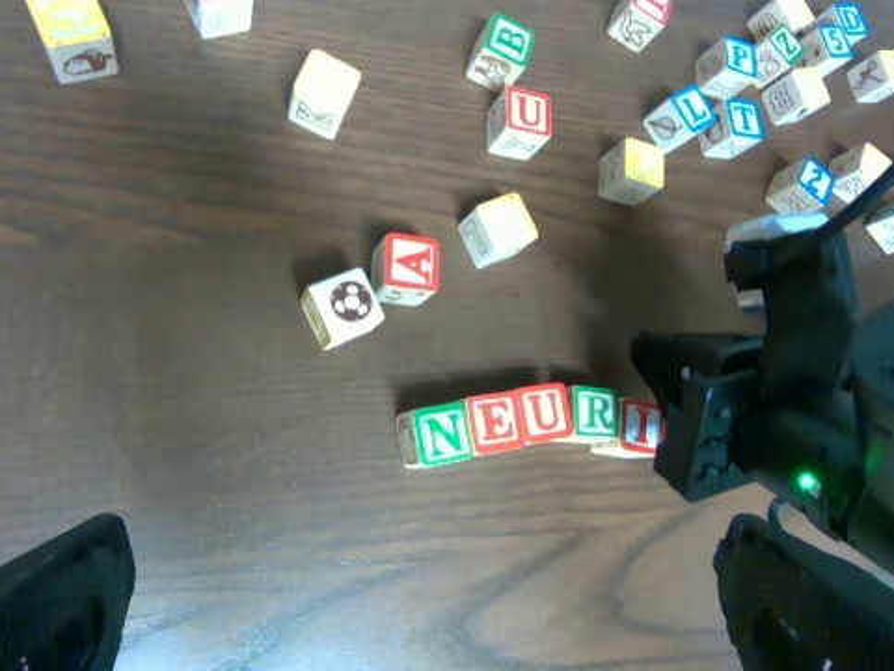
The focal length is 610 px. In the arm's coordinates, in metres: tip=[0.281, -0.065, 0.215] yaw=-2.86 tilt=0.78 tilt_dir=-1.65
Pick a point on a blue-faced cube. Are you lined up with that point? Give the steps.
Blue-faced cube: pixel (682, 118)
Spot straight below the gripper: (265, 514)
Offset right in the image ~ 0.256 m
Offset up in the image ~ 0.261 m
Image right, in the arm's axes = (cos(yaw), sin(yaw)) = (cos(-2.86), sin(-2.86)) = (-0.961, -0.278)
Image up, in the arm's axes = (-sin(yaw), cos(yaw)) = (0.278, -0.961)
Move = offset right * image right + offset up * image up = 0.256 * (-0.961, -0.278) + 0.261 * (0.278, -0.961) = (-0.173, -0.322) m
Target = tip + move = (0.281, -0.065) + (-0.173, -0.322) = (0.108, -0.387) m
Distance to move = sqrt((-0.173)**2 + (-0.322)**2) = 0.366 m
Lined up (within 0.02 m)? 0.366 >= 0.02, so no
